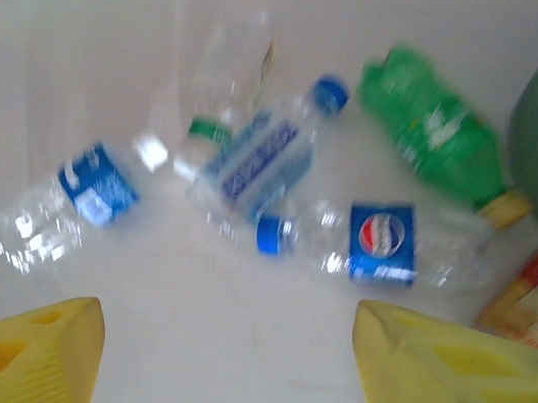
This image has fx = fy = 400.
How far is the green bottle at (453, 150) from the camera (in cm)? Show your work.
Actual size ~ 15.8 cm
Endpoints: (371, 62), (517, 219)
Apparent size = sqrt((517 - 371)**2 + (219 - 62)**2) = 214 px
Depth = focal length * actual size / apparent size = 400 * 15.8 / 214 = 29.5 cm
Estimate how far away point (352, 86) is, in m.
0.383
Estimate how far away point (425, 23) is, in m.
0.396
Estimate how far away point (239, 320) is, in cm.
31.5
